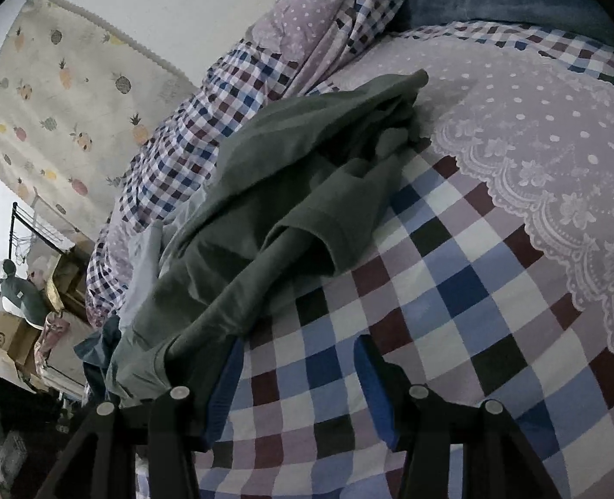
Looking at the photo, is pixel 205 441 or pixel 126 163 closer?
pixel 205 441

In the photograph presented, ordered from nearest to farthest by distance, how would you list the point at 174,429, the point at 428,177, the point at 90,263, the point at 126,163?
the point at 174,429
the point at 428,177
the point at 90,263
the point at 126,163

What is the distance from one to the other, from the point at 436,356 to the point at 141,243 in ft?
1.793

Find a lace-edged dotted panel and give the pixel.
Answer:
[564,145]

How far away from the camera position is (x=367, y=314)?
6.26 inches

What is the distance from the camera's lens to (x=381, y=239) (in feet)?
0.616

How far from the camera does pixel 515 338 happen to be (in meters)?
0.090

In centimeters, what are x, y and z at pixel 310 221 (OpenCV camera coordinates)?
(0.2, -1.8, 17.0)

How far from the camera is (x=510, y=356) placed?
0.088m

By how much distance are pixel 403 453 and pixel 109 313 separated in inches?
43.46

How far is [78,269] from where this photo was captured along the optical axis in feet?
3.740

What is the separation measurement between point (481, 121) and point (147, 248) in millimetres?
509

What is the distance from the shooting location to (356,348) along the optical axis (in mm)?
110

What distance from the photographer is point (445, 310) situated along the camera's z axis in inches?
4.96

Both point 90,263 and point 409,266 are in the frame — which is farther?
point 90,263

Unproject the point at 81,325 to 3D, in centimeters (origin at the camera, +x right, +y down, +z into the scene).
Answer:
(-124.2, 39.1, 102.9)

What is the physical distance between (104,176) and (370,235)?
1414mm

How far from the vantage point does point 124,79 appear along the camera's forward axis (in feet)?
2.563
